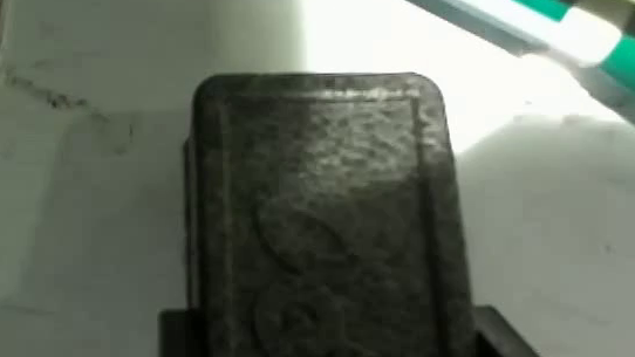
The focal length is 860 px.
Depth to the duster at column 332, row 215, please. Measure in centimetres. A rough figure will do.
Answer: Around 17 centimetres.
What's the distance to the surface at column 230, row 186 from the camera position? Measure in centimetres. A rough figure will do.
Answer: 16 centimetres from the camera.
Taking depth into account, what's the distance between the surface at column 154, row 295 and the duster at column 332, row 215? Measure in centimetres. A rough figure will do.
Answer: Approximately 8 centimetres.
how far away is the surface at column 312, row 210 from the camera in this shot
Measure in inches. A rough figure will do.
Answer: Roughly 7 inches from the viewpoint.
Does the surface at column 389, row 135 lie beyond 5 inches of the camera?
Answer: Yes.
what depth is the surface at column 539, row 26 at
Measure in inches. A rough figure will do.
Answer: Approximately 7 inches.
